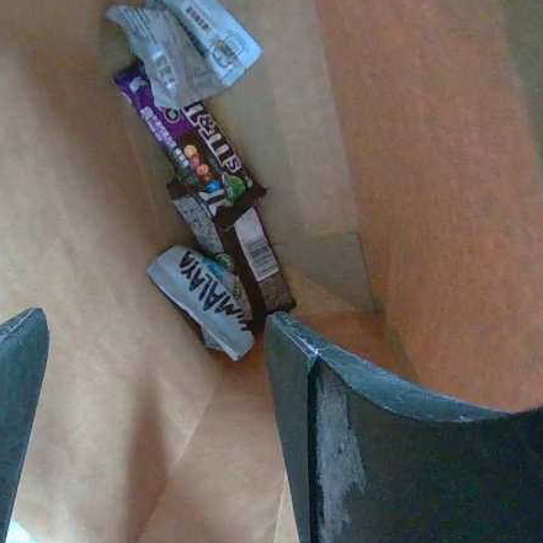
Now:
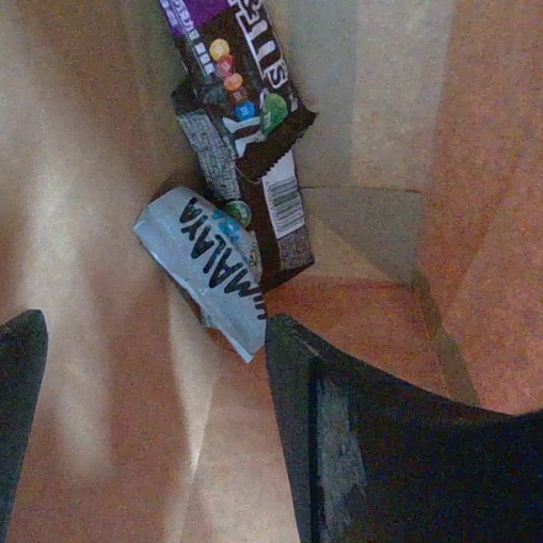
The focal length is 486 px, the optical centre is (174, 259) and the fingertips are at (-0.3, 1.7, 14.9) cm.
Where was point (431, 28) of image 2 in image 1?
[327, 124]
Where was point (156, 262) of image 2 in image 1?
[164, 294]
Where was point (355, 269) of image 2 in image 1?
[328, 304]
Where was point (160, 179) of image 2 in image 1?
[164, 241]
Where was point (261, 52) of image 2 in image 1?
[219, 151]
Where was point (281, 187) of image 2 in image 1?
[255, 243]
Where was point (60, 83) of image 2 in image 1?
[91, 175]
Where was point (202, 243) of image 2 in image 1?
[196, 280]
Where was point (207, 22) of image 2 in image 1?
[180, 136]
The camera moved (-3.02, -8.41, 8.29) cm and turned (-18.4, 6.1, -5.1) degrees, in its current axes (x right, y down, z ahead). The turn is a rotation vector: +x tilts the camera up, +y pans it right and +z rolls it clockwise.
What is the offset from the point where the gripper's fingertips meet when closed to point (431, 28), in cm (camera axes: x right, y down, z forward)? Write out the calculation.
In image 1: (327, 124)
Lens distortion: small
With the camera's turn undone = (327, 124) rotated by (18.4, -6.1, 5.1) degrees = (310, -45)
Disparity in x = 310 - 431 = -121 px
Pixels from centre = 310 - 174 = 136 px
Depth = (focal length * move right - pixels from centre * move ahead) / disparity = (486 * (-3.02) - 136 * 8.29) / (-121) = (-1467.72 - 1127.44) / (-121) = -2595.16 / (-121) = 21.4 cm
Right of the camera: about 11.4 cm
Down from the camera: about -10.4 cm
From the fingertips = (right, down, depth) - fingertips = (11.4, -10.4, 21.4) - (-0.3, 1.7, 14.9) = (11.7, -12.1, 6.5) cm
Is that point where the fingertips would close? no
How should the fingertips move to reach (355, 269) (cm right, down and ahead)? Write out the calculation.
In image 1: (328, 304)
Lens distortion: small
With the camera's turn undone = (328, 304) rotated by (18.4, -6.1, 5.1) degrees = (277, 158)
Disparity in y = 158 - 269 = -111 px
Pixels from centre = 158 - 259 = -101 px
Depth = (focal length * move down - pixels from centre * move ahead) / disparity = (486 * (-8.41) - (-101) * 8.29) / (-111) = (-4087.26 - (-837.29)) / (-111) = -3249.97 / (-111) = 29.3 cm
Right of the camera = (x - centre x) * depth / focal length = (355 - 174) * 29.3 / 486 = 10.9 cm
Down from the camera = (y - centre y) * depth / focal length = (269 - 259) * 29.3 / 486 = 0.6 cm
From the fingertips = (right, down, depth) - fingertips = (10.9, 0.6, 29.3) - (-0.3, 1.7, 14.9) = (11.2, -1.1, 14.4) cm
Is that point where the fingertips would close? no
